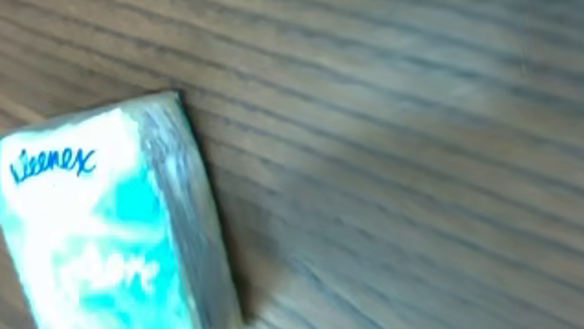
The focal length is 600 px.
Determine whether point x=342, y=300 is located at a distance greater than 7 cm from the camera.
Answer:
Yes
